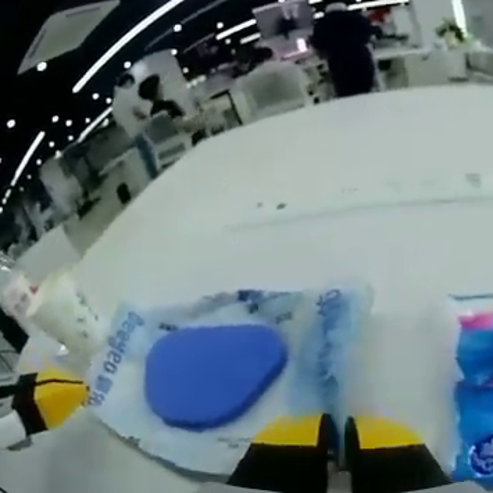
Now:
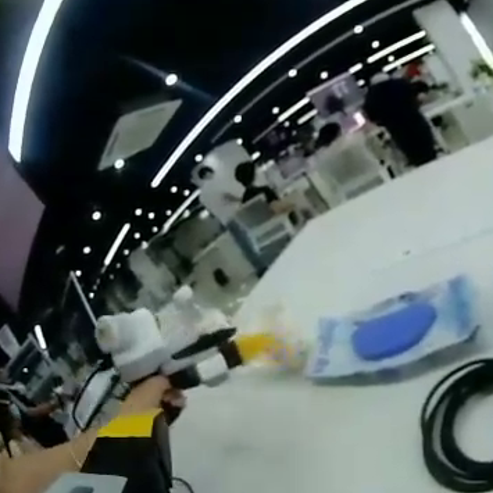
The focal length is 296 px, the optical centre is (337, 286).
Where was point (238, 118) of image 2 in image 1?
[178, 27]
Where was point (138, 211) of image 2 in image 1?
[55, 118]
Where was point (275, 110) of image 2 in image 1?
[219, 25]
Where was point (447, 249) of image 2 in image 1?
[345, 214]
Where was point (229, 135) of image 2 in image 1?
[165, 44]
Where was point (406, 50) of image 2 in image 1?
out of view
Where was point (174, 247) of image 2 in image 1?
[86, 158]
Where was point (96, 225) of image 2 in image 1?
[10, 133]
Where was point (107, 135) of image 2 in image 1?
[35, 34]
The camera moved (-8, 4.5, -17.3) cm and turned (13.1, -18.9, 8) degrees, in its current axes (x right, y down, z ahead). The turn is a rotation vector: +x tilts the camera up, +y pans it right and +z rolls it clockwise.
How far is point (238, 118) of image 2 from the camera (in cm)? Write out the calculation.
Same point in image 1: (178, 27)
Lens distortion: too large to triangulate
Estimated depth ≈ 484.3 cm
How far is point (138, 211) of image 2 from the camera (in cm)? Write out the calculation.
Same point in image 1: (55, 118)
Lens distortion: too large to triangulate
Estimated depth ≈ 432.7 cm
